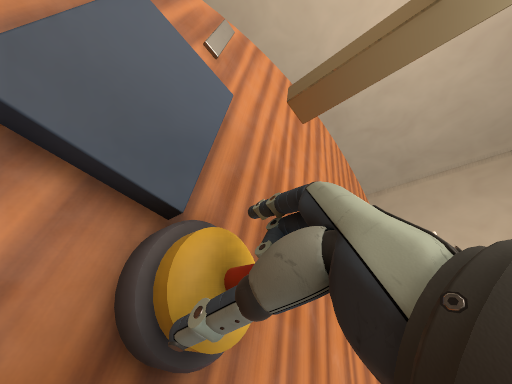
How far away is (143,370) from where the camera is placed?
0.157m

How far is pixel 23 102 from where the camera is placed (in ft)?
0.443

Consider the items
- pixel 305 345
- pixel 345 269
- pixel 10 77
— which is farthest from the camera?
pixel 305 345

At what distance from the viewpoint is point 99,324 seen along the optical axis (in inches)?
5.79

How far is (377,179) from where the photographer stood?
10.228 ft

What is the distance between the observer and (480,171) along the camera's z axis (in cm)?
257.0

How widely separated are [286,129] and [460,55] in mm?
2416

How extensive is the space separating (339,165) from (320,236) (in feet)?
2.564

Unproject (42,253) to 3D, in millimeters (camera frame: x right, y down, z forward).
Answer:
(-134, 39, 137)

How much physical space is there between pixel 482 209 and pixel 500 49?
1.530 m

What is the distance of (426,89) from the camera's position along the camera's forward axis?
2136mm

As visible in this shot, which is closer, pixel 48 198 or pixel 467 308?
pixel 467 308

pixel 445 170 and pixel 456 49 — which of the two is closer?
pixel 456 49

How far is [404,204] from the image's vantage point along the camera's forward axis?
2927 mm

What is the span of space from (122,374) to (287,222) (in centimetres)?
15.1

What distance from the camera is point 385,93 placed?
2219mm

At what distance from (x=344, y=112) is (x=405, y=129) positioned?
735mm

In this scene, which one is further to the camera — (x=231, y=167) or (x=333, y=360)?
(x=333, y=360)

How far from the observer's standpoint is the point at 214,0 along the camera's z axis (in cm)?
184.9

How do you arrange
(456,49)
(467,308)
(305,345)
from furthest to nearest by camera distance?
1. (456,49)
2. (305,345)
3. (467,308)

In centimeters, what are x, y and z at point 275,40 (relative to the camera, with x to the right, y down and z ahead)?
(17.9, -138.9, 200.5)

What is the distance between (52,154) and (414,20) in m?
0.268

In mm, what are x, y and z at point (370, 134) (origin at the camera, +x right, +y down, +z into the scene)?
(1358, -682, 2593)
